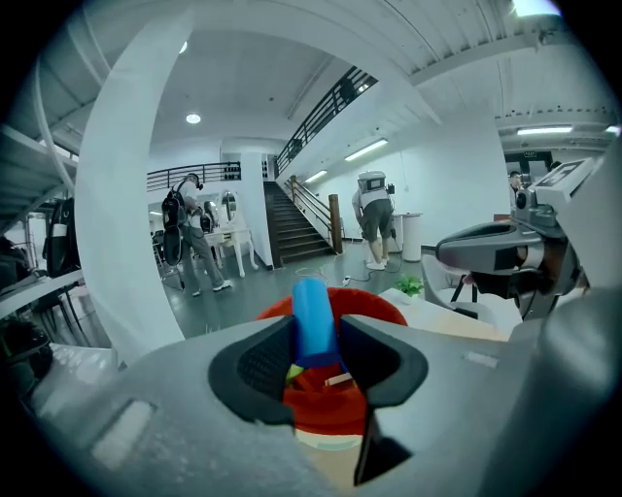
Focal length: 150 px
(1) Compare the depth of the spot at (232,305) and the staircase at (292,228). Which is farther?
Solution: the staircase at (292,228)
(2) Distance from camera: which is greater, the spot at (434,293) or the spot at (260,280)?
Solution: the spot at (260,280)
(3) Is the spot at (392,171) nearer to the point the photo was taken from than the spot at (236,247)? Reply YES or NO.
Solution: NO
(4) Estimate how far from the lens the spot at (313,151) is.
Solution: approximately 3.32 meters
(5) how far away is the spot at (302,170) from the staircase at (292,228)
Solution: approximately 2.15 meters
